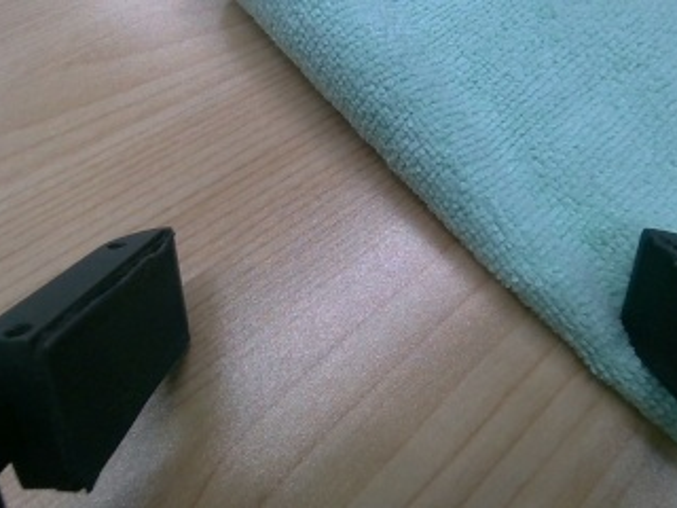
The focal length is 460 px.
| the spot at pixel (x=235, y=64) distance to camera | 12.8 cm |
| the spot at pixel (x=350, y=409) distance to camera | 9.1 cm |
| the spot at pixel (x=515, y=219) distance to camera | 8.9 cm |
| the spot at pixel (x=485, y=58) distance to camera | 10.5 cm |
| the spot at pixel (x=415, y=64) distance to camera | 9.5 cm |
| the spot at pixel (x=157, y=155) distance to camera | 11.7 cm |
